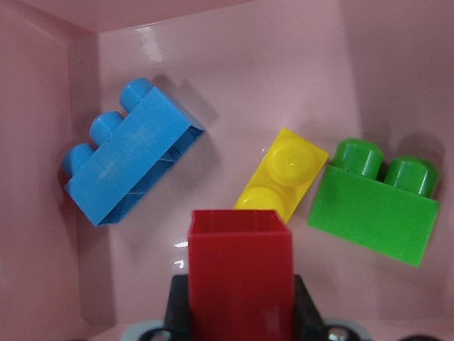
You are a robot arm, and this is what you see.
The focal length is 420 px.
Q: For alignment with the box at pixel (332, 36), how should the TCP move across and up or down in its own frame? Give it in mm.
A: You'd move 70mm right and 119mm up.
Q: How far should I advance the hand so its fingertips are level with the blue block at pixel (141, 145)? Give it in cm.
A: Approx. 11.8cm.
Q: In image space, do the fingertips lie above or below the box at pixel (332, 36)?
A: In the shot, the fingertips are below the box at pixel (332, 36).
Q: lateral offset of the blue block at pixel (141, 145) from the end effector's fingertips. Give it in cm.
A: 5.4cm left, roughly.
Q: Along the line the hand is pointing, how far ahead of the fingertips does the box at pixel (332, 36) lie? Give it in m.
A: Close to 0.131m.
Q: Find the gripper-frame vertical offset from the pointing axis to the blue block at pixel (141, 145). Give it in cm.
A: The gripper should go 4.8cm up.
